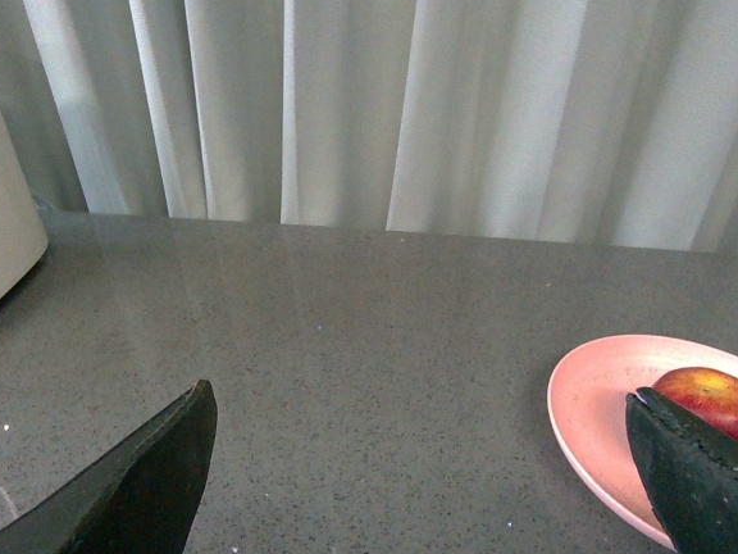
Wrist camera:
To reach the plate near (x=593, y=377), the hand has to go right.
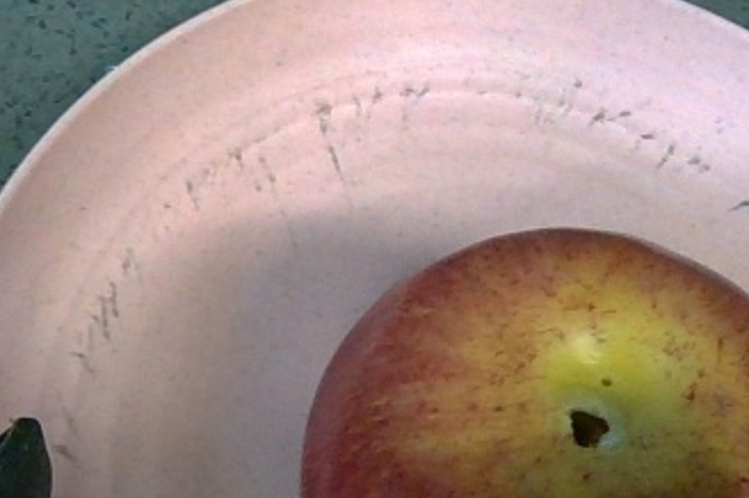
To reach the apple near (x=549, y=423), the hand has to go right.
